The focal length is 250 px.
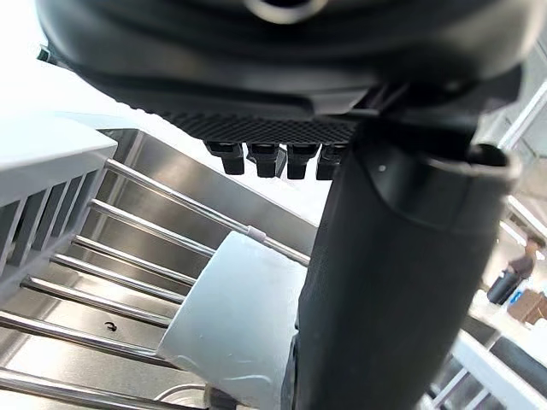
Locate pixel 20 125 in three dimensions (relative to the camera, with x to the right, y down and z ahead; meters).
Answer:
(-0.123, -0.045, 0.115)

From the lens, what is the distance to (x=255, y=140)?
0.266 ft

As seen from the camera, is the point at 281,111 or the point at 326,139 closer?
the point at 281,111

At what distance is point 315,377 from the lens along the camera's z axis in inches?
2.51

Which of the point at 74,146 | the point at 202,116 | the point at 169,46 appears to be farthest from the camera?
the point at 74,146

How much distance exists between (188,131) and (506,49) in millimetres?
73

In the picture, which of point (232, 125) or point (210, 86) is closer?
point (210, 86)

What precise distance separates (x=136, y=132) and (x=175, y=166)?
1.96 inches

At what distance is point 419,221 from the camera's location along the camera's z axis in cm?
4.5

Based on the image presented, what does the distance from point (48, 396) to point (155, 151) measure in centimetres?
24.3

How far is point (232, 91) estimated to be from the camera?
0.152ft

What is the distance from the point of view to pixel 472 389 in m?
0.21

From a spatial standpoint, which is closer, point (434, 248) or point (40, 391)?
point (434, 248)

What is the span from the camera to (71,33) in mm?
39

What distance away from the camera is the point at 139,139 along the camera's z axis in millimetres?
270

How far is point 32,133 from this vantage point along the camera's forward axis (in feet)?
0.37

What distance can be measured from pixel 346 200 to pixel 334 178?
0.01 m

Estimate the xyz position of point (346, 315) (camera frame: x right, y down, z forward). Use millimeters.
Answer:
(13, 20, 54)

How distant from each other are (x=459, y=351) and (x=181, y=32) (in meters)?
0.31

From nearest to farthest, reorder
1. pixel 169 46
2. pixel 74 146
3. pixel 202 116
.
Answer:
pixel 169 46 < pixel 202 116 < pixel 74 146

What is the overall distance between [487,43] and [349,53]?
0.81 inches

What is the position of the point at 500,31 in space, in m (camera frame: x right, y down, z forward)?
(0.032, -0.028, 0.037)

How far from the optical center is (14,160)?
0.08m
